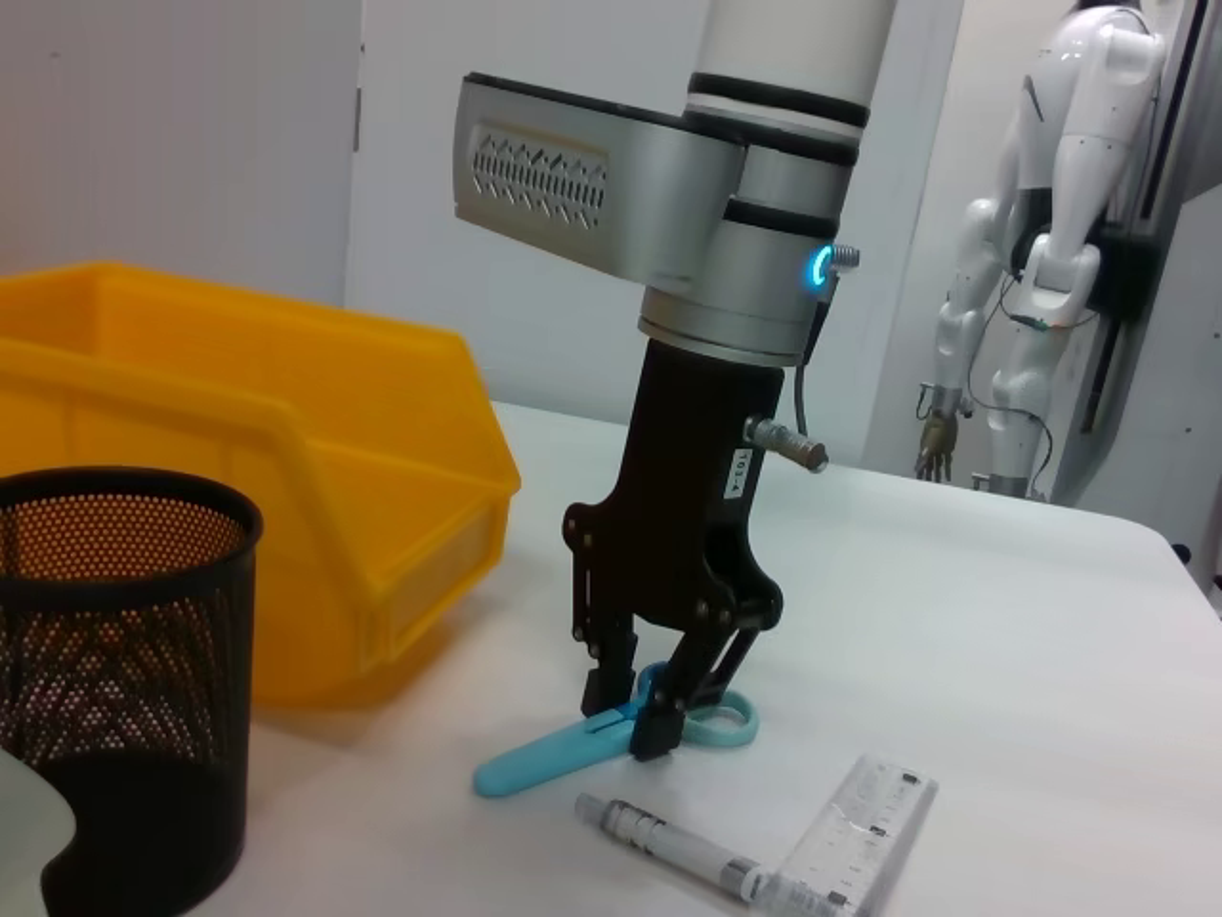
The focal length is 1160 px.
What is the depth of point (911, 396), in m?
2.539
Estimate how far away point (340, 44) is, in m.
0.793
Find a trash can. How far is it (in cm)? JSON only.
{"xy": [125, 562], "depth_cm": 35.4}
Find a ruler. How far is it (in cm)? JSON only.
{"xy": [842, 870], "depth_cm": 36.4}
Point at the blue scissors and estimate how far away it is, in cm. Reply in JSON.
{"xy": [600, 736], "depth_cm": 42.2}
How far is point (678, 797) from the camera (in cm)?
40.6
